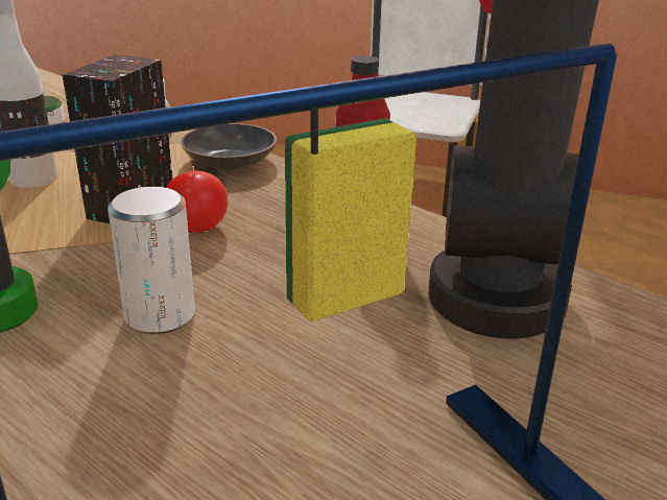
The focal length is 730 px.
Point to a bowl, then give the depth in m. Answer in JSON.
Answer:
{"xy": [229, 145], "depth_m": 1.068}

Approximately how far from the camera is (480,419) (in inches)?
22.14

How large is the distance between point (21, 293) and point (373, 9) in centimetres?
219.2

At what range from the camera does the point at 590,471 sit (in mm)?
533

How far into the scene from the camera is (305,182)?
13.13 inches

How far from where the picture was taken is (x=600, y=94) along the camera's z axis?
0.398m

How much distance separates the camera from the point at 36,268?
0.772m

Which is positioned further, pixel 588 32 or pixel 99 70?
pixel 99 70

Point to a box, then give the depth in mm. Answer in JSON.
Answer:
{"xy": [123, 159], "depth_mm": 812}

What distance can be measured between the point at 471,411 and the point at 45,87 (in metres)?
1.075

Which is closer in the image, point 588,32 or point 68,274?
point 588,32

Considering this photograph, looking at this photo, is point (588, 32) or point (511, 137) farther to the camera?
point (511, 137)

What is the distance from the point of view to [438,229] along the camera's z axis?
865 millimetres

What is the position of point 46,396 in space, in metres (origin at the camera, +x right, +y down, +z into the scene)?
(-0.233, 0.119, 0.597)

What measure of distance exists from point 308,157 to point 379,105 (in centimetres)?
48.4

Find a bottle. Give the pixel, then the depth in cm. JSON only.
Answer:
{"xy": [17, 91], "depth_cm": 88.7}

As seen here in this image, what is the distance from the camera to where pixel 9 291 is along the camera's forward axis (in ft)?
2.192

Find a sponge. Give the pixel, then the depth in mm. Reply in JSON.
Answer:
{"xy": [348, 216], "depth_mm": 349}

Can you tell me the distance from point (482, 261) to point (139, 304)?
31.5 centimetres

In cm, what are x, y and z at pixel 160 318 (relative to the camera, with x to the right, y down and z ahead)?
(-15.6, 6.2, 66.2)

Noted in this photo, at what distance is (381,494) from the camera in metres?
0.512
